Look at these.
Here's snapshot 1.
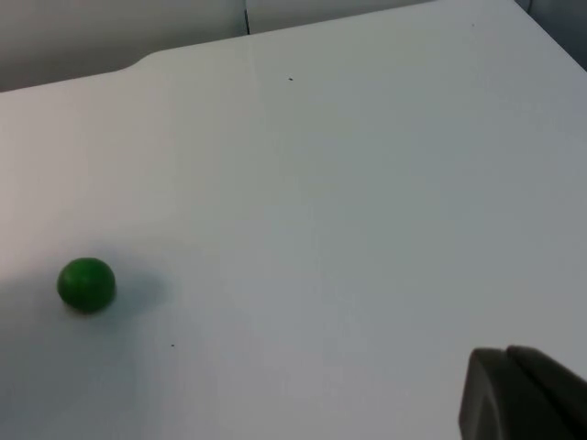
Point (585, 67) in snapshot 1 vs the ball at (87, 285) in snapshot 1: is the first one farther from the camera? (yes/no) yes
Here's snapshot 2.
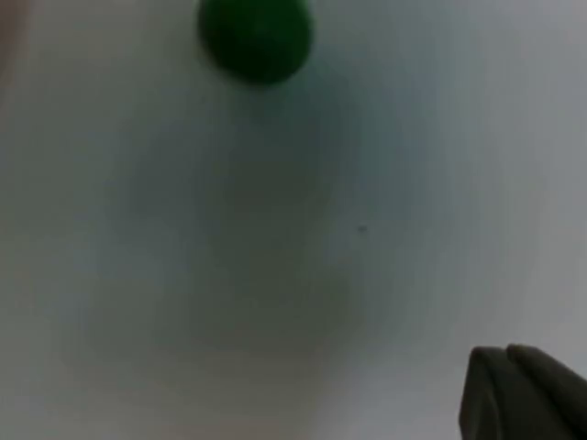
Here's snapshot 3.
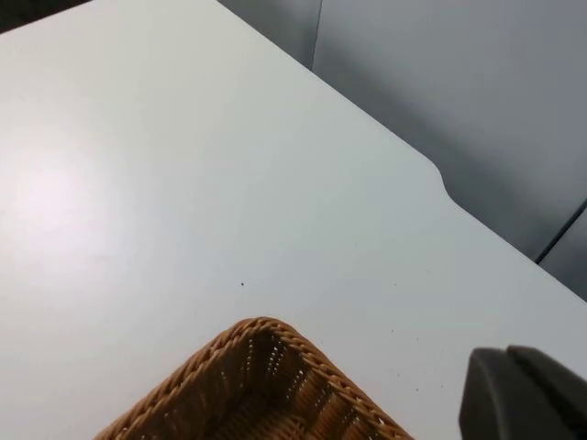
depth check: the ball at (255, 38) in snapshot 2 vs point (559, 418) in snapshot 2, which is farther ball at (255, 38) in snapshot 2
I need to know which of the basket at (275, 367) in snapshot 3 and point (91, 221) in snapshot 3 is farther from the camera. point (91, 221) in snapshot 3
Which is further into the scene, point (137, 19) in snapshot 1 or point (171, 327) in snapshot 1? point (137, 19) in snapshot 1
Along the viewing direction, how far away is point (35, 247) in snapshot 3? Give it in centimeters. 50.8
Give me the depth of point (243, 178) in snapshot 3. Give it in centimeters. 58.9
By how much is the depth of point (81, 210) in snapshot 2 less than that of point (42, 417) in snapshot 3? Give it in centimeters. 19.5
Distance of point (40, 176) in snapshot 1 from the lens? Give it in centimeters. 58.9
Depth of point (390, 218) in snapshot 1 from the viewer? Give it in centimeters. 51.4
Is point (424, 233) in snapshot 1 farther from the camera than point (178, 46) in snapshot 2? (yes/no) yes
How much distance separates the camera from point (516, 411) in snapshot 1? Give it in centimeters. 9.2
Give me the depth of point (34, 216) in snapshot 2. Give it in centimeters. 23.1
